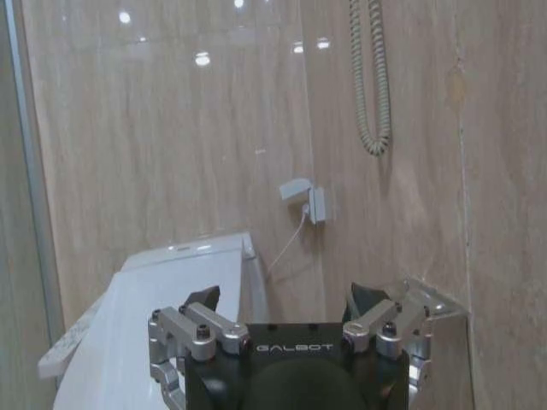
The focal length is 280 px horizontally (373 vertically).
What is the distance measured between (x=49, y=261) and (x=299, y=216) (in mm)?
966

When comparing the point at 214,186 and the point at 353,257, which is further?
the point at 214,186

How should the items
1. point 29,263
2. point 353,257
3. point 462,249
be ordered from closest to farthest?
point 462,249 → point 353,257 → point 29,263

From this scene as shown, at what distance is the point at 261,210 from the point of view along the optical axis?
1.071 m

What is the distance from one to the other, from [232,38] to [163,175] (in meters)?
0.484

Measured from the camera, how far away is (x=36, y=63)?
106.3cm

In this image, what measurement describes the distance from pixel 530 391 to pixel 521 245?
0.314ft

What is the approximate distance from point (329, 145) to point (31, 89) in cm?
113.7

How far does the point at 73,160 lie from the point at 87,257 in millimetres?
291

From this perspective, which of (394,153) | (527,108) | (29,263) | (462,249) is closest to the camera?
(527,108)

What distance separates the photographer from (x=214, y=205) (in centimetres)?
106.8

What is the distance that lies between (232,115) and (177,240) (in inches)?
16.57

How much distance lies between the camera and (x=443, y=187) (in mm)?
344

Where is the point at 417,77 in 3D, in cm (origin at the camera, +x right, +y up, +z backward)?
(19.5, 13.5, -37.8)

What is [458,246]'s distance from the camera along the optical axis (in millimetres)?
320

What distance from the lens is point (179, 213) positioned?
106.5 cm

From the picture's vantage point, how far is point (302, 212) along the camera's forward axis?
106.4cm

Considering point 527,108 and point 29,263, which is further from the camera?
point 29,263

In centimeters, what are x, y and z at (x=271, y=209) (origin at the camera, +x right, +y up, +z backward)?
(-1.9, -0.5, -107.1)

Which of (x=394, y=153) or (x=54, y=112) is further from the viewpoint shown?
(x=54, y=112)

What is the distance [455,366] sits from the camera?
0.321 m

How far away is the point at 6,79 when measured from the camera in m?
0.971

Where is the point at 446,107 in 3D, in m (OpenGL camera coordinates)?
(0.203, 0.090, -0.326)
